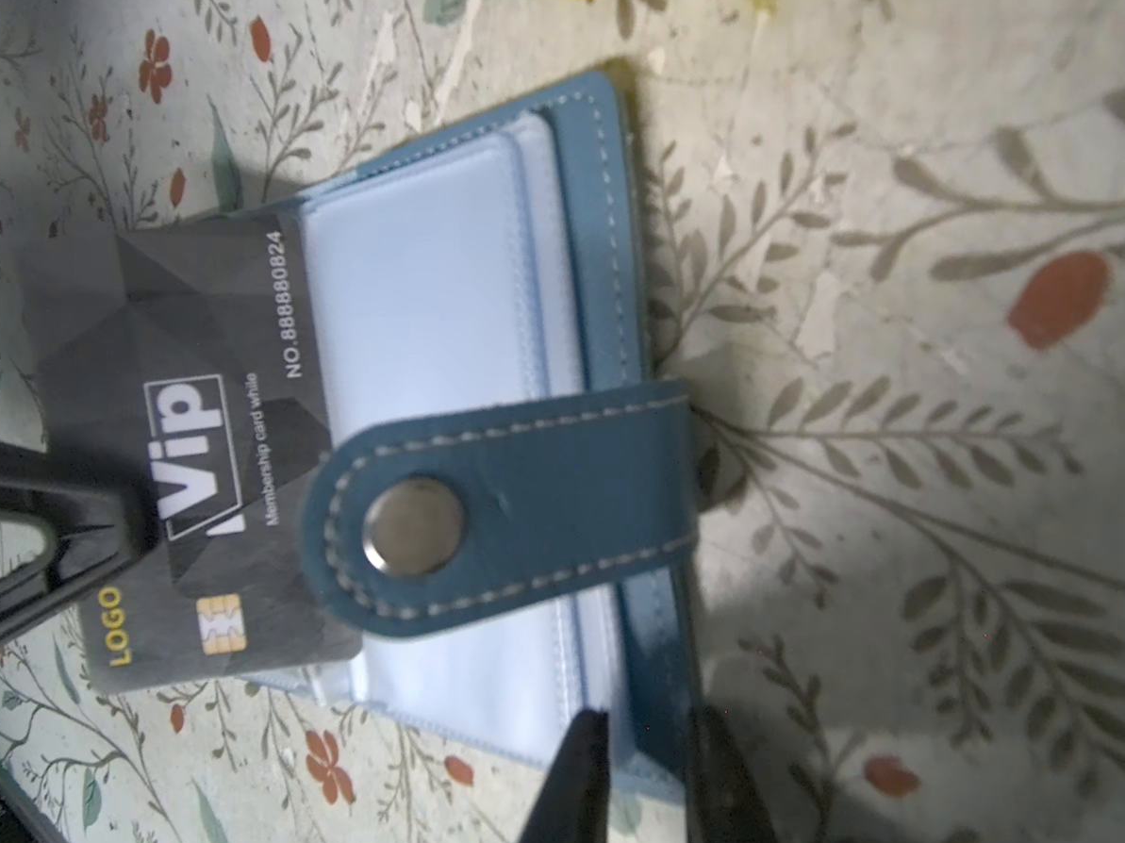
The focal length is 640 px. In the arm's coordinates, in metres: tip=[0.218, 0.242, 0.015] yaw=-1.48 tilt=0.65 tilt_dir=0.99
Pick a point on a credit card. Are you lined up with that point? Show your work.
Credit card: pixel (207, 379)
Spot straight below the gripper: (662, 742)
Offset right in the picture ≈ -0.094 m
Offset up in the picture ≈ 0.049 m
Picture right, in the arm's axes = (cos(yaw), sin(yaw)) = (cos(-1.48), sin(-1.48)) = (0.091, -0.996)
Picture up, in the arm's axes = (-sin(yaw), cos(yaw)) = (0.996, 0.091)
Move = offset right * picture right + offset up * picture up = -0.094 * (0.091, -0.996) + 0.049 * (0.996, 0.091) = (0.040, 0.098) m
New position = tip + move = (0.218, 0.242) + (0.040, 0.098) = (0.258, 0.340) m
Distance to move = sqrt(0.040^2 + 0.098^2) = 0.106 m
Lined up (within 0.02 m)? 0.106 >= 0.02, so no
